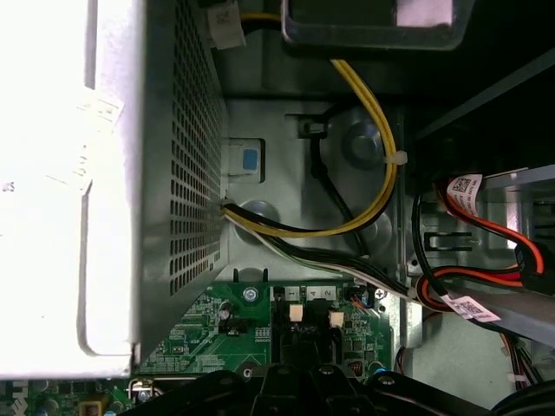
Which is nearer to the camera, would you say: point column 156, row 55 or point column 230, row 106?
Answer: Point column 156, row 55.
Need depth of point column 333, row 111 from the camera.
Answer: 20.5 cm.
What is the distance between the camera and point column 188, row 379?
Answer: 18.6 cm.
